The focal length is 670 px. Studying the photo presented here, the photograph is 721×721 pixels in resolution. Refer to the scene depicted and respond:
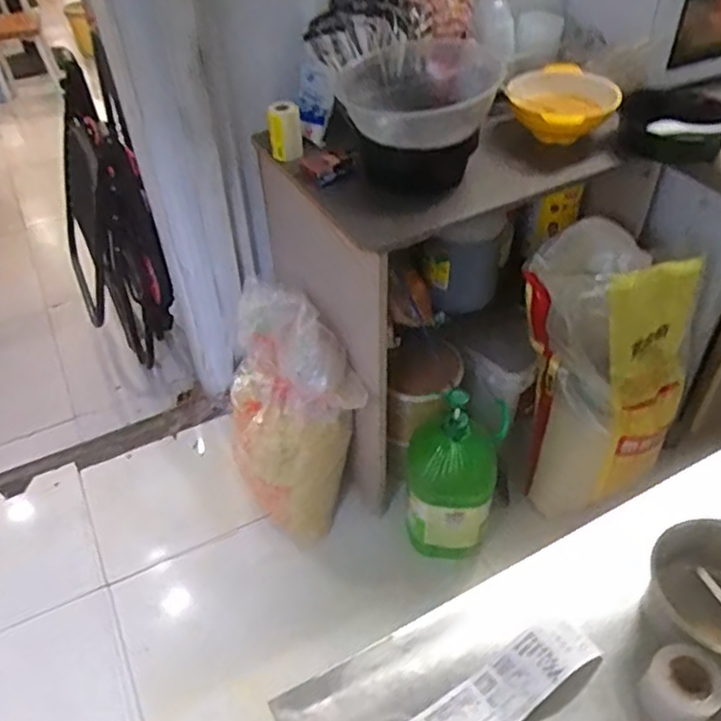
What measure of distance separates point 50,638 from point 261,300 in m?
0.873

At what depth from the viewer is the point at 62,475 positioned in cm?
178.6

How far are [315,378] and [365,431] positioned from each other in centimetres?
24.5

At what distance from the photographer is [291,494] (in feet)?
5.067

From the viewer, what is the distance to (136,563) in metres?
1.766

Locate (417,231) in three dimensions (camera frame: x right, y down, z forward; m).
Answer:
(0.102, -0.229, 1.186)

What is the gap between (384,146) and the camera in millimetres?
1136

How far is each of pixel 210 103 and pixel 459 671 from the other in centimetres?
116.2

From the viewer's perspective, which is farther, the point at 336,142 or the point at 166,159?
the point at 166,159

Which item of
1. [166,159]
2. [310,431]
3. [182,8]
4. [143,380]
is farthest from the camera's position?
[143,380]

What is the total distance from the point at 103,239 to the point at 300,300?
2.787 ft

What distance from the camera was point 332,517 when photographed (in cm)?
161.5

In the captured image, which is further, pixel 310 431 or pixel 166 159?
pixel 166 159

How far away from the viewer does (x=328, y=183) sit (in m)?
1.290

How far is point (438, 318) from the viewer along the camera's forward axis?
143.8cm

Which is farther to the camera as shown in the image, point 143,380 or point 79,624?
point 143,380

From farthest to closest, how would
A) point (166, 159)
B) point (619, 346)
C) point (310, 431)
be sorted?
point (166, 159) > point (310, 431) > point (619, 346)

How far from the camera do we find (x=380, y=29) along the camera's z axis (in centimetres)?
128.6

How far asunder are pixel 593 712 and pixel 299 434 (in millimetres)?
927

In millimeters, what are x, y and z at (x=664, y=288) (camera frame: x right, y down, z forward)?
(594, -140, 1309)

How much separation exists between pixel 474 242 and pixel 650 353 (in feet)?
1.458

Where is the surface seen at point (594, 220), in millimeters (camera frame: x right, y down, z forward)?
(492, -295, 1410)

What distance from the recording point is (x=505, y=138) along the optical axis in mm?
1415
